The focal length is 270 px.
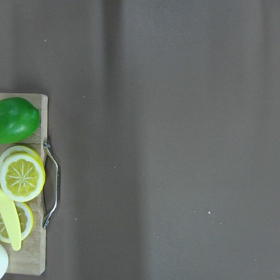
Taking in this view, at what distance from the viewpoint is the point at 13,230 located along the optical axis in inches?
13.77

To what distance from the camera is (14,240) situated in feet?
1.15

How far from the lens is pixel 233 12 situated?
333mm

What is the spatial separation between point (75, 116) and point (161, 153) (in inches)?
4.90

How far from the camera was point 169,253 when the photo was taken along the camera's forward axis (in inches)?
13.86

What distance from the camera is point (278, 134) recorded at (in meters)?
0.33

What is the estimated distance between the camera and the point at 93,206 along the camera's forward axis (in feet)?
1.19

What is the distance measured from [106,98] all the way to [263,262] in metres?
0.29

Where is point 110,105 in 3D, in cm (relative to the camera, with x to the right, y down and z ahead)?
(-3.9, -4.5, 35.5)

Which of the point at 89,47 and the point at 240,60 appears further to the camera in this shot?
the point at 89,47

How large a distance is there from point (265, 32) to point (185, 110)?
13.7 cm

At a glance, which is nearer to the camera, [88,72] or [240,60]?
[240,60]

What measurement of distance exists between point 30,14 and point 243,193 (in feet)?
1.20

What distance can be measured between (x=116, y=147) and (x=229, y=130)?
146 mm

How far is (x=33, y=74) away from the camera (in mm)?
366

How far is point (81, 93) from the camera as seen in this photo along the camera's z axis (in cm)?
35.9

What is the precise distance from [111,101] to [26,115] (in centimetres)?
10.4

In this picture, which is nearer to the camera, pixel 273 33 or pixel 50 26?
pixel 273 33

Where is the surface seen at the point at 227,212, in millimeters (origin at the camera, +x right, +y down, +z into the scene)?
(111, 92, 342)

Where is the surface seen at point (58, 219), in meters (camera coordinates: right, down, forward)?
(-0.111, 0.107, 0.368)

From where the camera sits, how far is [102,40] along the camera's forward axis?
35.4 centimetres
